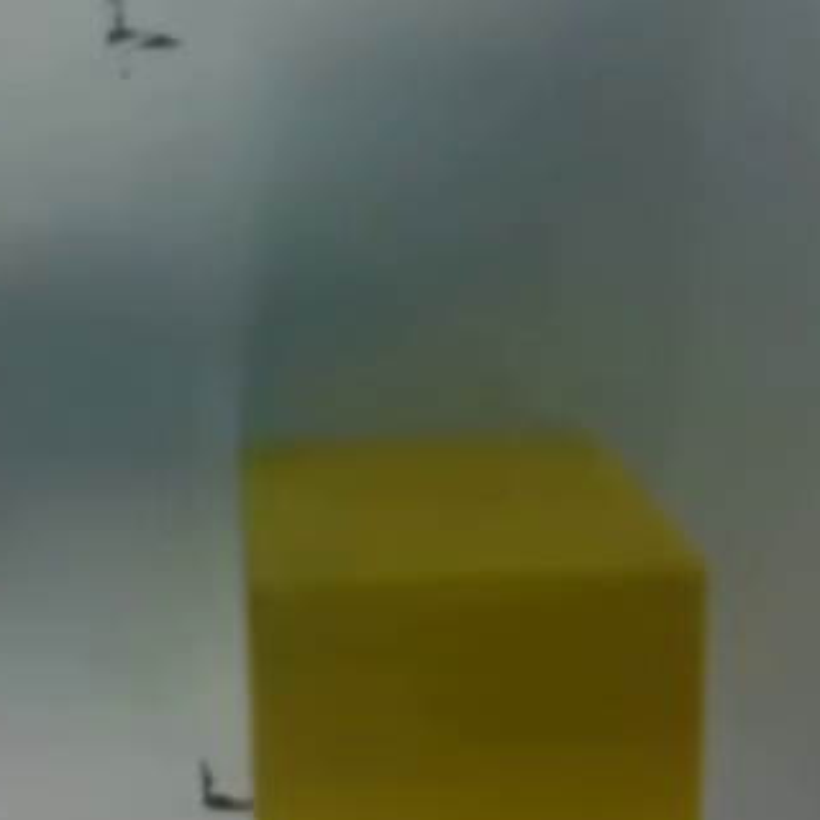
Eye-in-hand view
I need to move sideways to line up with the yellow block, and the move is 0.011 m right.
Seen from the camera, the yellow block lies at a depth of 0.126 m.
